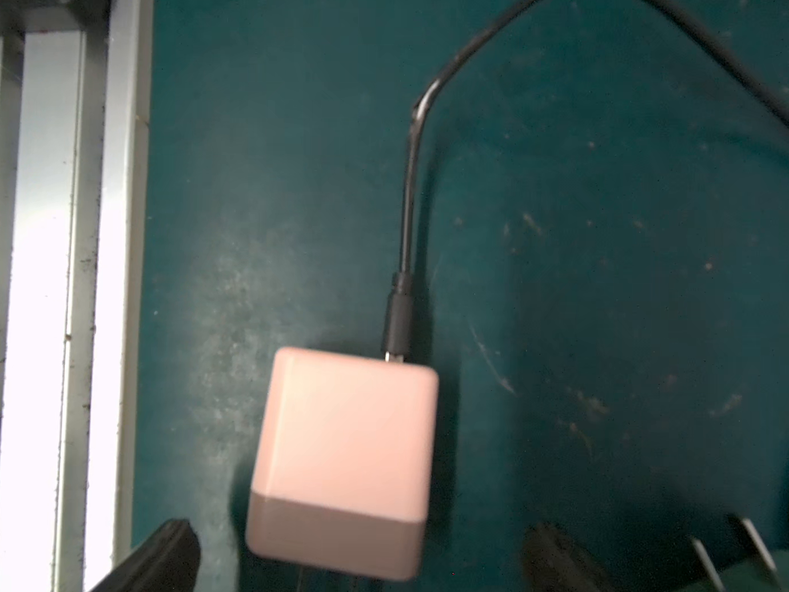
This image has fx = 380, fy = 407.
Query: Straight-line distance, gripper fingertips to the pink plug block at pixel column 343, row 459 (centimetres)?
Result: around 2.4 cm
